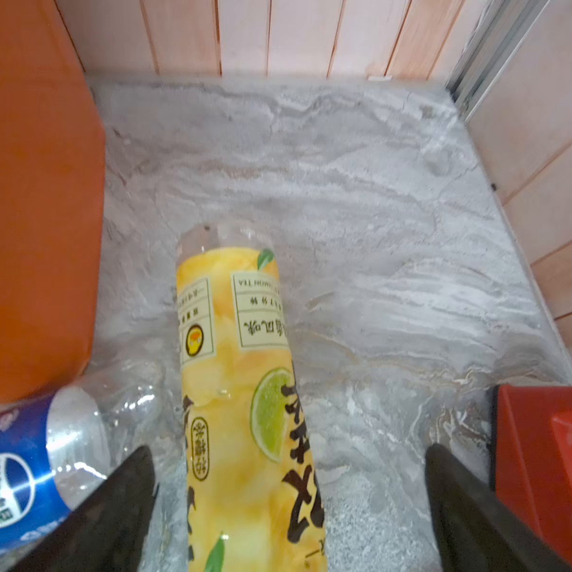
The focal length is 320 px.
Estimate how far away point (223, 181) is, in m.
0.27
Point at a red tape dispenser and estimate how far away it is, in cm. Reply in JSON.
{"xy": [571, 471], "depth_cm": 16.0}
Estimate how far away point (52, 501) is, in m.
0.13
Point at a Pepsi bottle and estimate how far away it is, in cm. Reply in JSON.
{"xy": [1, 490], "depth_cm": 12.7}
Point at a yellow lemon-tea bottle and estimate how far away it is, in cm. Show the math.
Pixel: (235, 376)
Endpoints: (182, 400), (298, 395)
Apparent size = √((298 − 182)² + (400 − 395)²) = 116 px
Physical size ≈ 5.8 cm
Distance = focal length × physical size ÷ apparent size = 320 × 5.8 ÷ 116 = 16.0 cm
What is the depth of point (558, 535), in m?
0.15
